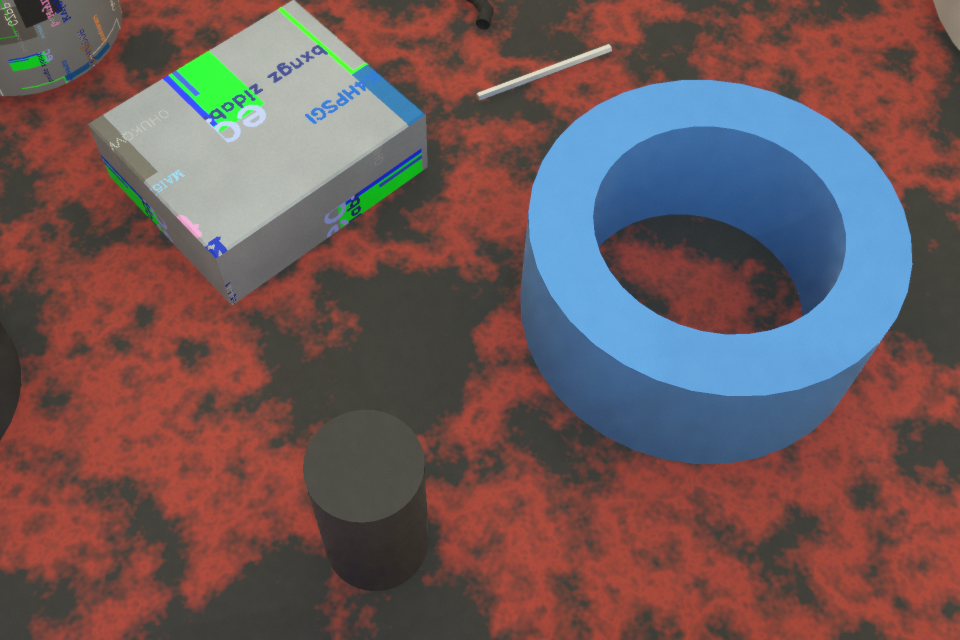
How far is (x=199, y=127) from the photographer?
37.5 centimetres

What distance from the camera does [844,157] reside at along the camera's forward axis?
352 millimetres

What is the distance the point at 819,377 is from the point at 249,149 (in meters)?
0.19

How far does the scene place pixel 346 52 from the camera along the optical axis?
39.3 centimetres

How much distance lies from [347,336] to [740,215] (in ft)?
0.47

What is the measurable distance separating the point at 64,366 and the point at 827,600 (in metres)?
0.25

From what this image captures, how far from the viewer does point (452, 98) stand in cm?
42.3

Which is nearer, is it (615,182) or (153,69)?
(615,182)

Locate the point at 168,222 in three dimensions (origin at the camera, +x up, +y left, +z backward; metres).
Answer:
(0.032, 0.103, -0.372)

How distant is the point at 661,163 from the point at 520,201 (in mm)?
55

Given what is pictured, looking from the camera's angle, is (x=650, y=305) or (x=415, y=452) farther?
(x=650, y=305)

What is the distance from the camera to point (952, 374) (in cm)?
36.9

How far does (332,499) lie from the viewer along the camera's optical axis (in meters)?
0.28

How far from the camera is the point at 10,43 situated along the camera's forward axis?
1.280ft

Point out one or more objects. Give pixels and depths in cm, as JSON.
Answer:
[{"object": "cylinder", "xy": [369, 498], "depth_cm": 28.1}]

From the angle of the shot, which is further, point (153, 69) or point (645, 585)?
point (153, 69)

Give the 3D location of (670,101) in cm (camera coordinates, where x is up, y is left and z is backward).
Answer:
(7.0, -6.1, -36.2)

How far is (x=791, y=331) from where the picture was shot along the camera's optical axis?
0.32 meters
